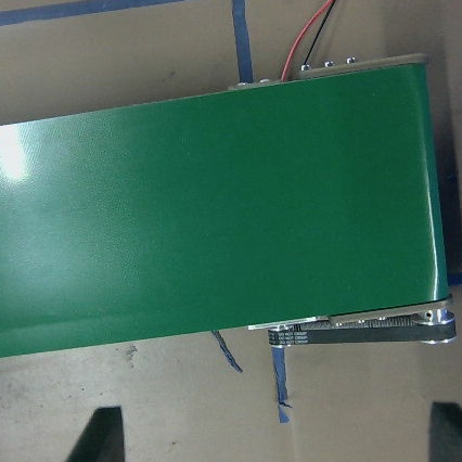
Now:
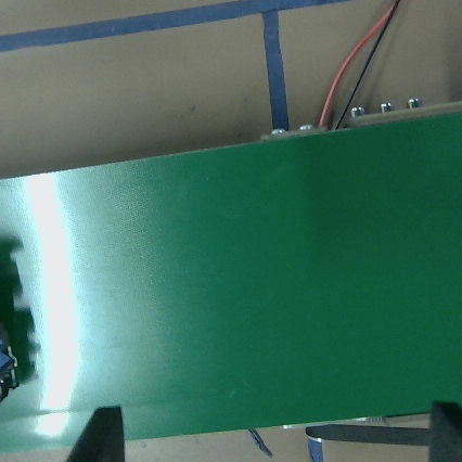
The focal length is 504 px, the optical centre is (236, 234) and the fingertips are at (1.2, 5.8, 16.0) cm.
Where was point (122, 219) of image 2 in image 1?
[93, 158]
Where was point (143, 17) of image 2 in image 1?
out of view
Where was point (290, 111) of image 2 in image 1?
[255, 74]
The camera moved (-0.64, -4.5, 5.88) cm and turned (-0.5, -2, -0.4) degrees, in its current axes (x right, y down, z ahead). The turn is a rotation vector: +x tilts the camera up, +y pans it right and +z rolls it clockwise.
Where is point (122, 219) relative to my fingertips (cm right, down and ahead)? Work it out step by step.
In image 1: (93, 158)
Lens distortion: small
Without the rotation = (93, 158) rotated by (0.5, 2, 0.4) degrees = (112, 153)
Shift in y = 153 - 219 = -66 px
Pixels from centre = 153 - 234 = -81 px
Depth = (focal length · move down - pixels from centre · move ahead) / shift = (504 · (-4.5) - (-81) · 5.88) / (-66) = (-2268 - (-476.28)) / (-66) = -1791.72 / (-66) = 27.1 cm
Right of the camera = (x - centre x) · depth / focal length = (122 - 236) · 27.1 / 504 = -6.1 cm
Down from the camera = (y - centre y) · depth / focal length = (219 - 234) · 27.1 / 504 = -0.8 cm
Offset = (right, down, depth) - fingertips = (-6.1, -0.8, 27.1) - (1.2, 5.8, 16.0) = (-7.3, -6.6, 11.1) cm
Between the fingers? no
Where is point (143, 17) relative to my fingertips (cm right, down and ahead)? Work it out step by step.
In image 1: out of view, so can't triangulate
Depth ≈ 32.0 cm
Right of the camera = (x - centre x) · depth / focal length = (143 - 236) · 32.0 / 504 = -5.9 cm
Down from the camera = (y - centre y) · depth / focal length = (17 - 234) · 32.0 / 504 = -13.8 cm
Offset = (right, down, depth) - fingertips = (-5.9, -13.8, 32.0) - (1.2, 5.8, 16.0) = (-7.1, -19.6, 16.0) cm
Between the fingers? no
